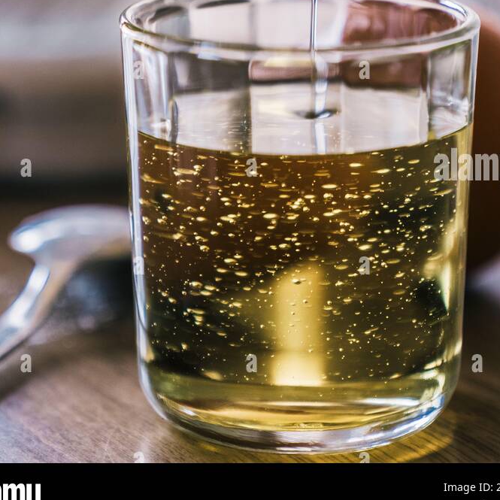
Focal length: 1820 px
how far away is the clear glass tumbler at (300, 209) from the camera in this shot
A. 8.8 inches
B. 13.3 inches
B.
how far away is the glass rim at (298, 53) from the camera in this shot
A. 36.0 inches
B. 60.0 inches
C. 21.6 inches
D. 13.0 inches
D.
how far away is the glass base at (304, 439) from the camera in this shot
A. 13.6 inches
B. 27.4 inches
A.
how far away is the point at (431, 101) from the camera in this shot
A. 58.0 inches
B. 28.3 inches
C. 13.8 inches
C.
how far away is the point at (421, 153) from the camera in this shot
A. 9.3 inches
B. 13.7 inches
B.
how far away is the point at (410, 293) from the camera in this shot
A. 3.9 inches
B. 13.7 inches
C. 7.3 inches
B.
